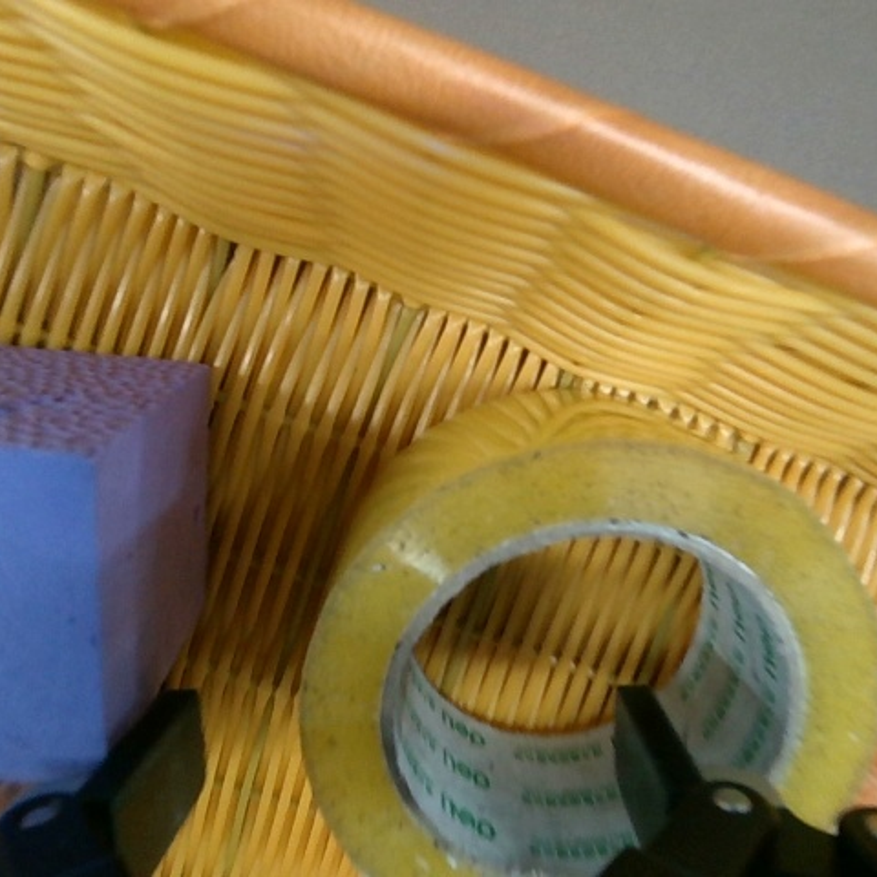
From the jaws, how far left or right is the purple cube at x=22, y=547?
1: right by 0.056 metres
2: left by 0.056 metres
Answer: 2
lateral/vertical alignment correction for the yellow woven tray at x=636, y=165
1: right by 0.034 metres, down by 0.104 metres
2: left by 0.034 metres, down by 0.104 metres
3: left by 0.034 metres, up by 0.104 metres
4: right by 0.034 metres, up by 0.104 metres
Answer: 4
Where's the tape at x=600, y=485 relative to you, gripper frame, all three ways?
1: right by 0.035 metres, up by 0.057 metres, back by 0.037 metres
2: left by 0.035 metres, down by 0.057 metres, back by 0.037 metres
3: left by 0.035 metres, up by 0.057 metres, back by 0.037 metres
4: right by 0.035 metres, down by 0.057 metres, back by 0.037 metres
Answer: 1
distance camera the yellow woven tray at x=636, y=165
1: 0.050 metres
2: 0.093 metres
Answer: 2
